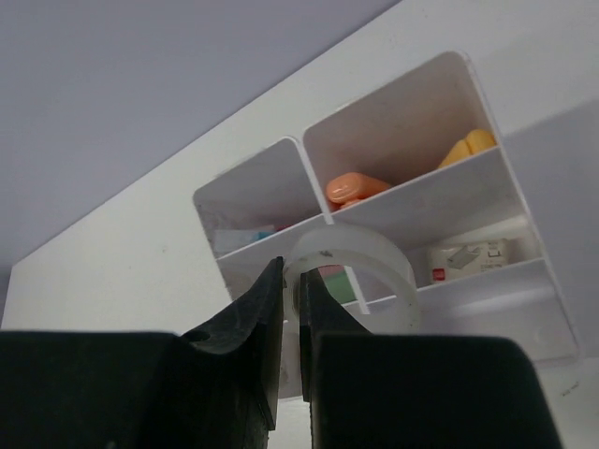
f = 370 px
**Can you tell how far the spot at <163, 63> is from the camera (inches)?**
about 15.7in

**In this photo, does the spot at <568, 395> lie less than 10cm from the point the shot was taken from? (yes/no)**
no

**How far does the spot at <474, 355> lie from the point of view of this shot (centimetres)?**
about 3.3cm

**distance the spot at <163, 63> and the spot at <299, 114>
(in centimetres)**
about 15.8cm

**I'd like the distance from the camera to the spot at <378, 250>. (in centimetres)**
about 14.2cm

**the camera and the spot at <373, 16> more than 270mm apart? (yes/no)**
yes

